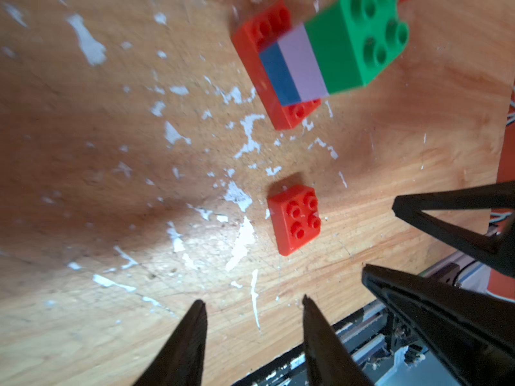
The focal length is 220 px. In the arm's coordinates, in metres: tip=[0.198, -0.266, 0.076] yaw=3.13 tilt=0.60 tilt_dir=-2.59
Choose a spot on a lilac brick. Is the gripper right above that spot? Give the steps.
Lilac brick: at (295, 46)
Where the gripper would land: (205, 252)
Gap right in the picture: about 0.032 m
Gap up in the picture: about 0.110 m
Picture right, in the arm's axes = (cos(yaw), sin(yaw)) = (cos(3.13), sin(3.13)) = (-1.000, 0.012)
Picture up, in the arm's axes = (-sin(yaw), cos(yaw)) = (-0.012, -1.000)
Move = gap right * picture right + gap up * picture up = 0.032 * (-1.000, 0.012) + 0.110 * (-0.012, -1.000) = (-0.033, -0.110) m
New position = tip + move = (0.198, -0.266) + (-0.033, -0.110) = (0.165, -0.376) m
Distance to move = sqrt((-0.033)^2 + (-0.110)^2) = 0.115 m
Lined up (within 0.02 m)? 0.115 >= 0.02, so no
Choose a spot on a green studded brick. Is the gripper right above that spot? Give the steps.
Green studded brick: at (357, 34)
Where the gripper would land: (205, 252)
Gap right in the picture: about 0.039 m
Gap up in the picture: about 0.105 m
Picture right, in the arm's axes = (cos(yaw), sin(yaw)) = (cos(3.13), sin(3.13)) = (-1.000, 0.012)
Picture up, in the arm's axes = (-sin(yaw), cos(yaw)) = (-0.012, -1.000)
Move = gap right * picture right + gap up * picture up = 0.039 * (-1.000, 0.012) + 0.105 * (-0.012, -1.000) = (-0.040, -0.105) m
New position = tip + move = (0.198, -0.266) + (-0.040, -0.105) = (0.158, -0.371) m
Distance to move = sqrt((-0.040)^2 + (-0.105)^2) = 0.112 m
Lined up (within 0.02 m)? 0.112 >= 0.02, so no
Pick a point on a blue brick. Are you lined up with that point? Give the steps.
Blue brick: at (271, 58)
Where the gripper would land: (205, 252)
Gap right in the picture: about 0.033 m
Gap up in the picture: about 0.111 m
Picture right, in the arm's axes = (cos(yaw), sin(yaw)) = (cos(3.13), sin(3.13)) = (-1.000, 0.012)
Picture up, in the arm's axes = (-sin(yaw), cos(yaw)) = (-0.012, -1.000)
Move = gap right * picture right + gap up * picture up = 0.033 * (-1.000, 0.012) + 0.111 * (-0.012, -1.000) = (-0.034, -0.111) m
New position = tip + move = (0.198, -0.266) + (-0.034, -0.111) = (0.164, -0.377) m
Distance to move = sqrt((-0.034)^2 + (-0.111)^2) = 0.116 m
Lined up (within 0.02 m)? 0.116 >= 0.02, so no
